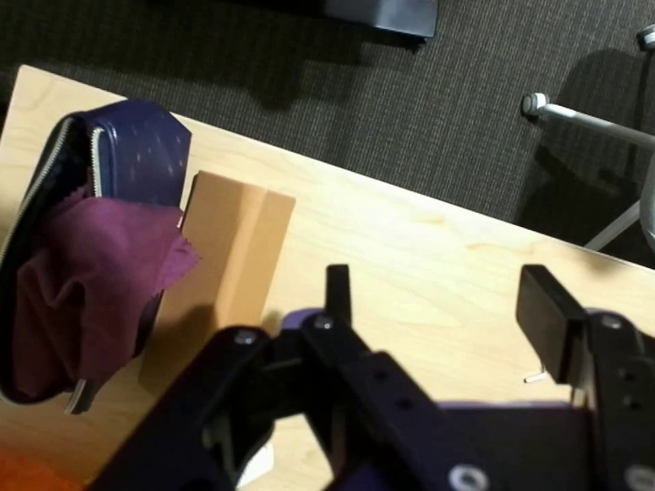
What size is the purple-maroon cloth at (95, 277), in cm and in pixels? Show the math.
Physical size ≈ 12.2 cm
Edge pixels: (18, 390), (145, 205)
Apparent size = √((145 - 18)² + (390 - 205)²) = 224 px
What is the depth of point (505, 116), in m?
1.18
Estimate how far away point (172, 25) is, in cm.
105.2
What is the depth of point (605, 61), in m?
1.21
